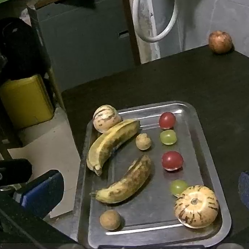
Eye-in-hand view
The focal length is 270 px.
What gripper opening do I need for the pomegranate at (219, 42) in centimetres? Return JSON.

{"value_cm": 7}

